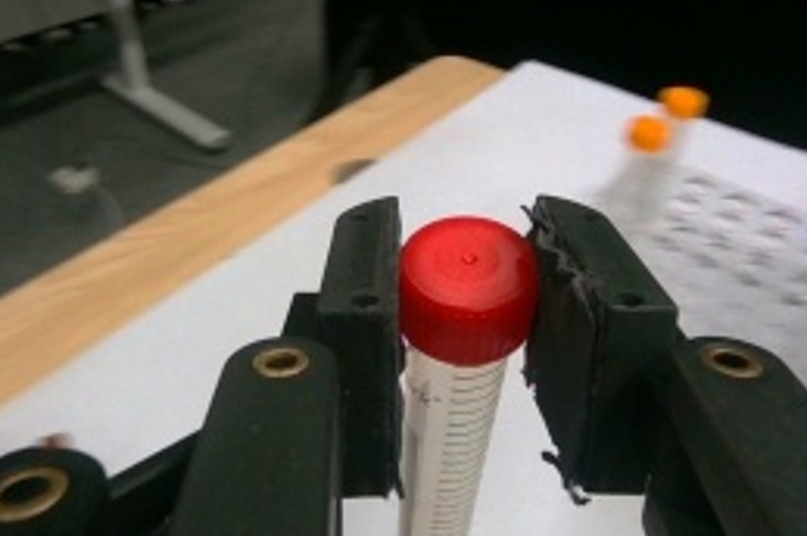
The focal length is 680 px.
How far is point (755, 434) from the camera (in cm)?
6.0
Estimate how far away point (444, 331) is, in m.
0.093
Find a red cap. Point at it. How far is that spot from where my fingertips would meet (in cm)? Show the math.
Where the fingertips would meet: pixel (459, 279), depth: about 11.4 cm
Red cap: pixel (468, 278), depth: about 9.4 cm
Ahead = object depth - fingertip depth = 9.4 - 11.4 = -2.0 cm
Right of the fingertips: about 0.0 cm
Down from the fingertips: about -0.1 cm
Straight-line distance = sqrt(ahead^2 + right^2 + down^2) = sqrt((-2.0)^2 + 0.0^2 + (-0.1)^2) = 2.0 cm
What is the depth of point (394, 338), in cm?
7.6
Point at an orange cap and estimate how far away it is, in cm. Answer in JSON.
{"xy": [683, 101], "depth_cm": 38.1}
